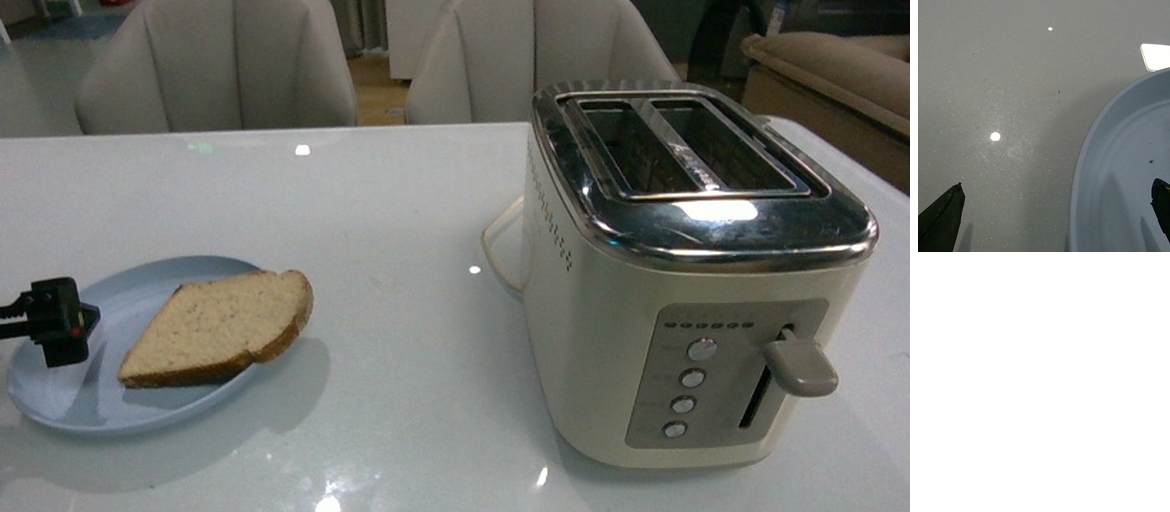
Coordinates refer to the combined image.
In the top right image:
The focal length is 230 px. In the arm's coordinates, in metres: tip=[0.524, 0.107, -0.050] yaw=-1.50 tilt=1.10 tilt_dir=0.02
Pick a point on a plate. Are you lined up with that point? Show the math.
Plate: at (1123, 165)
Going straight down, the gripper lands at: (1039, 201)
Error right in the image: about 0.048 m
Error up in the image: about 0.020 m
Image right, in the arm's axes = (cos(yaw), sin(yaw)) = (cos(-1.50), sin(-1.50)) = (0.071, -0.997)
Image up, in the arm's axes = (-sin(yaw), cos(yaw)) = (0.997, 0.071)
Move = error right * image right + error up * image up = 0.048 * (0.071, -0.997) + 0.020 * (0.997, 0.071) = (0.023, -0.046) m
Target = tip + move = (0.524, 0.107) + (0.023, -0.046) = (0.547, 0.061) m
Distance to move = sqrt(0.023^2 + (-0.046)^2) = 0.051 m
Lined up (within 0.02 m)? 0.051 >= 0.02, so no
